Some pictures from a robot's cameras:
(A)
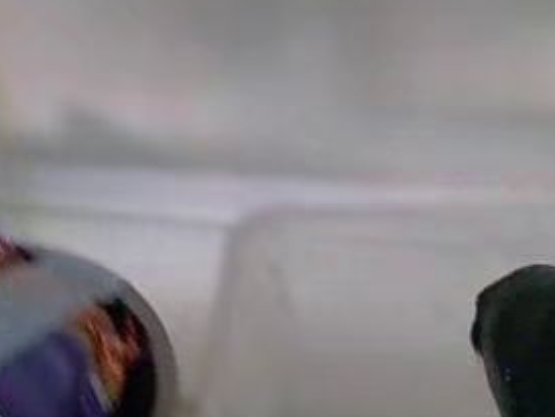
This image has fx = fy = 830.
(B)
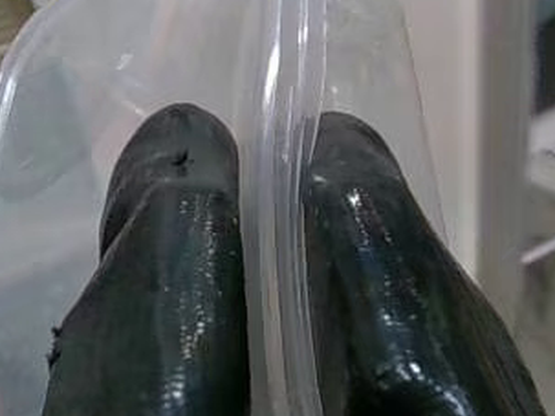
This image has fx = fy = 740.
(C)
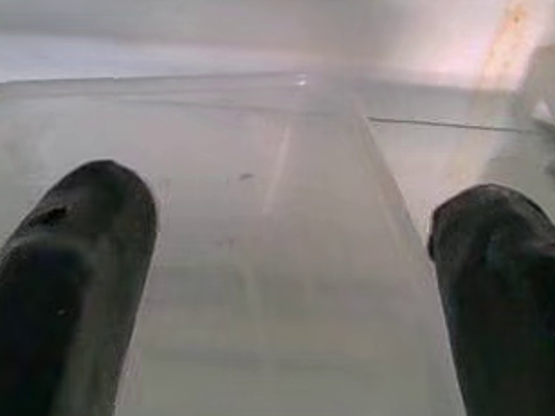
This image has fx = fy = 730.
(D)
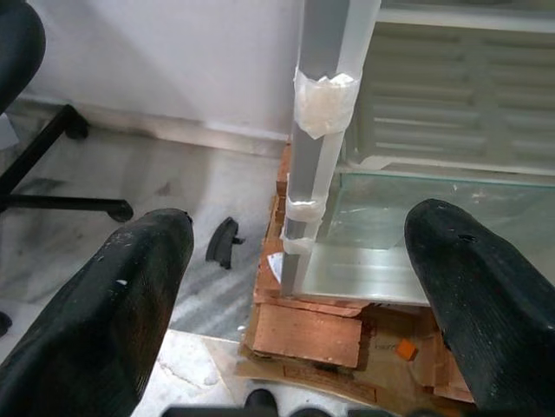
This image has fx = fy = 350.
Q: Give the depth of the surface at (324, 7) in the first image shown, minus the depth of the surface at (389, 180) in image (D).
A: -2 inches
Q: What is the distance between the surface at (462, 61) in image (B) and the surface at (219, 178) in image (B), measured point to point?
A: 15 inches
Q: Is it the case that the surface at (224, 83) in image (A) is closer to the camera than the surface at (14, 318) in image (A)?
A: Nope
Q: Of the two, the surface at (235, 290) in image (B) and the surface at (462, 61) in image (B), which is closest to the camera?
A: The surface at (235, 290) in image (B)
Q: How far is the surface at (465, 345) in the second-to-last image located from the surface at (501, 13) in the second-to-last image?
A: 10 inches
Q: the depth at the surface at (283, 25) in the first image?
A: 13 inches
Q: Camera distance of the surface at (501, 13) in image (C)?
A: 12 inches
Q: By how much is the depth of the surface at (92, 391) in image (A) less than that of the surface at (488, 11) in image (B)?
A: 9 inches
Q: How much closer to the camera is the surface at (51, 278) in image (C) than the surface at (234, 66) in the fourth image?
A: 26 inches
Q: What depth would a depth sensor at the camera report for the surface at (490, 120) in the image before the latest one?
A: 13 inches
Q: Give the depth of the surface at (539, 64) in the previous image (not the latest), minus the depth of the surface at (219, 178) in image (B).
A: 8 inches
